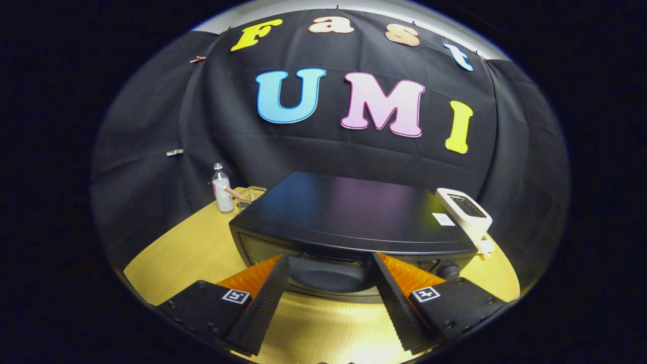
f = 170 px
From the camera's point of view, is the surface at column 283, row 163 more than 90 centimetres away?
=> no
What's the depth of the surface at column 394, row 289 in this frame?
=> approx. 7.7 centimetres
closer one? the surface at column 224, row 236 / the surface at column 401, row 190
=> the surface at column 401, row 190
